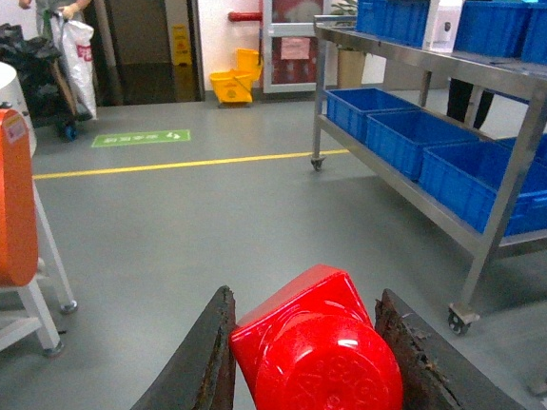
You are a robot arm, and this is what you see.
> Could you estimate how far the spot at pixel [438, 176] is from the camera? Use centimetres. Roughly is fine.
Maybe 145 centimetres.
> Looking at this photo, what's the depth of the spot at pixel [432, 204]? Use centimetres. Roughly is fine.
It's about 144 centimetres away.
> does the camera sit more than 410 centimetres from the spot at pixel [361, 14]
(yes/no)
No
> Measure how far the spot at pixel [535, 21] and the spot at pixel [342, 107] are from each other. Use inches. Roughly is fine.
roughly 39 inches
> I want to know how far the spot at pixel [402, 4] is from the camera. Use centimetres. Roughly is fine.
Somewhere near 170 centimetres.
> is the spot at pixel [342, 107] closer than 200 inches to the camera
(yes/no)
Yes
